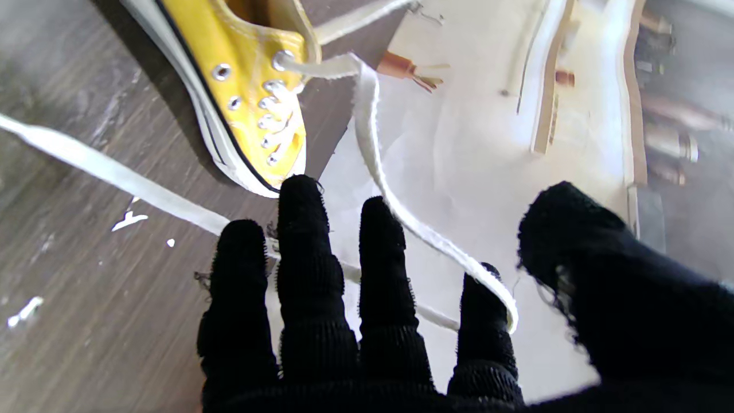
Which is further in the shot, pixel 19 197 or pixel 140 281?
pixel 140 281

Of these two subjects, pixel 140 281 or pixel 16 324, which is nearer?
pixel 16 324

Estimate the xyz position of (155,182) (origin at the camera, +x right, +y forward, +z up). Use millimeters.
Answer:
(-126, 188, 18)

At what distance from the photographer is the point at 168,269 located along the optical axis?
236 millimetres

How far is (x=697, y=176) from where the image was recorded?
0.55 m

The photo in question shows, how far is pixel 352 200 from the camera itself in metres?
0.54

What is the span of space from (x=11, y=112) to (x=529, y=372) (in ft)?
1.96

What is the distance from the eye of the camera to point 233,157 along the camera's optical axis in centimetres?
21.1

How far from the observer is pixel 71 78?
12.1 centimetres

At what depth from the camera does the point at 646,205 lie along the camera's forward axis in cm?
53.0

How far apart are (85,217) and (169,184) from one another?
5.7 cm

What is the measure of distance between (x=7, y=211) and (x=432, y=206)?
51.5cm

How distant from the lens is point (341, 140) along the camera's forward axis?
578 mm

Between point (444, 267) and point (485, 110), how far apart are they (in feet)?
1.09

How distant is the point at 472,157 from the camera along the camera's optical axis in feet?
1.95

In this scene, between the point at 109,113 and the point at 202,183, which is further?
the point at 202,183

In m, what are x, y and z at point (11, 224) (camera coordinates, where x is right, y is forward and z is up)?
(-0.136, 0.118, -0.005)
